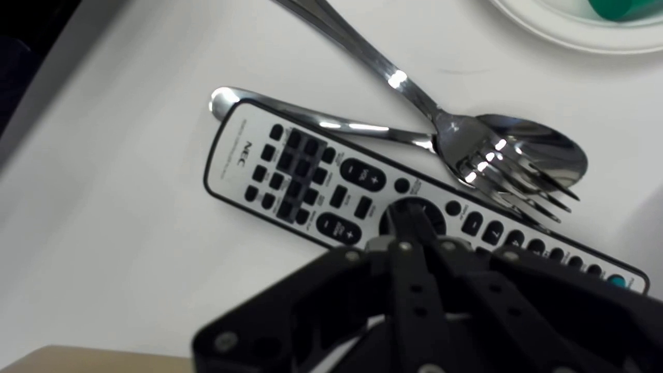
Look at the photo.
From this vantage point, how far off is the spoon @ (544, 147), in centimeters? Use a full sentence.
In this image, the depth of the spoon @ (544, 147) is roughly 18.2 cm.
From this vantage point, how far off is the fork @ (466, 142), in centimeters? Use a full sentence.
In this image, the depth of the fork @ (466, 142) is roughly 18.7 cm.
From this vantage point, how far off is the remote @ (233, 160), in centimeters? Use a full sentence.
In this image, the depth of the remote @ (233, 160) is roughly 18.8 cm.
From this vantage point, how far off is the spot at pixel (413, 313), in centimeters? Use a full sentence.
In this image, the depth of the spot at pixel (413, 313) is roughly 8.8 cm.
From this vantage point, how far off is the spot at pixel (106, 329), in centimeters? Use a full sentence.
In this image, the depth of the spot at pixel (106, 329) is roughly 21.5 cm.
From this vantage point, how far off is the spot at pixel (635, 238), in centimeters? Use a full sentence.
In this image, the depth of the spot at pixel (635, 238) is roughly 19.1 cm.
